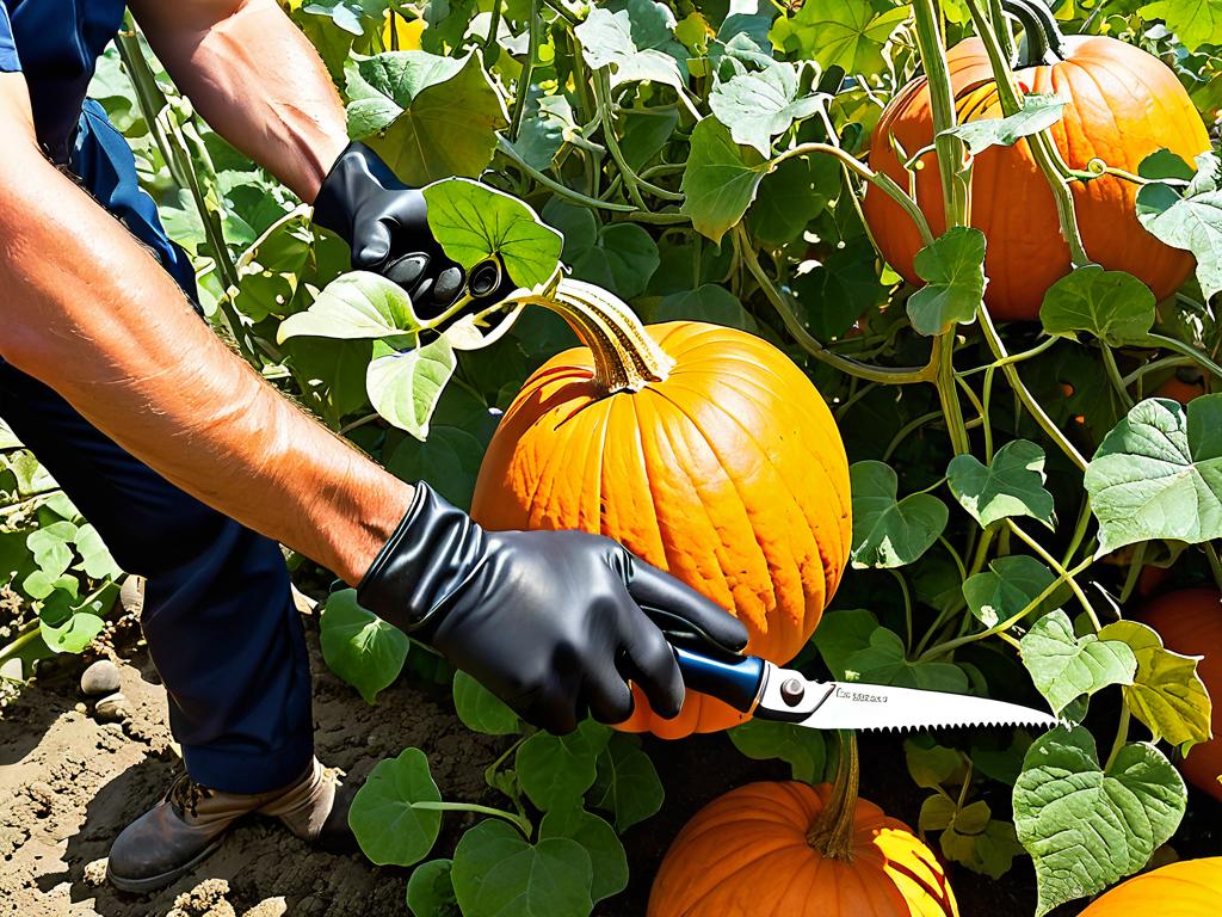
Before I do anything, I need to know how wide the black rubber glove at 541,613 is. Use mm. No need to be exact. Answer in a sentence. It measures about 117mm.
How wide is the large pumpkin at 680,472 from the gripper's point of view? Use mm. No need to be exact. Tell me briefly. Around 277mm, I'd say.
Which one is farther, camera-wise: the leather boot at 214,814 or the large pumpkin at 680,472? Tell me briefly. The leather boot, I'd say.
